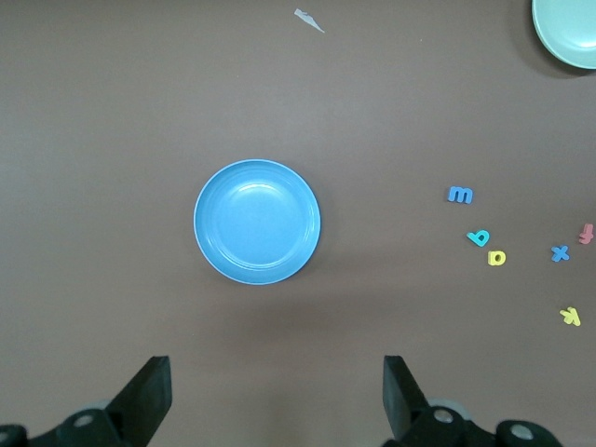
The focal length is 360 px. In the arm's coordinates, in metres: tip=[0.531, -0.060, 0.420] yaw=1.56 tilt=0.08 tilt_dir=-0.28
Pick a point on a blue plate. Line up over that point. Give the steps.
Blue plate: pixel (257, 216)
Where the gripper would land: (300, 223)
Offset right in the picture ≈ -0.068 m
Offset up in the picture ≈ 0.011 m
Picture right, in the arm's axes = (cos(yaw), sin(yaw)) = (cos(1.56), sin(1.56)) = (0.011, 1.000)
Picture up, in the arm's axes = (-sin(yaw), cos(yaw)) = (-1.000, 0.011)
Move = offset right * picture right + offset up * picture up = -0.068 * (0.011, 1.000) + 0.011 * (-1.000, 0.011) = (-0.012, -0.068) m
New position = tip + move = (0.531, -0.060) + (-0.012, -0.068) = (0.519, -0.128) m
Distance to move = sqrt((-0.012)^2 + (-0.068)^2) = 0.069 m
Lined up before moving (within 0.02 m)? 0.069 >= 0.02, so no
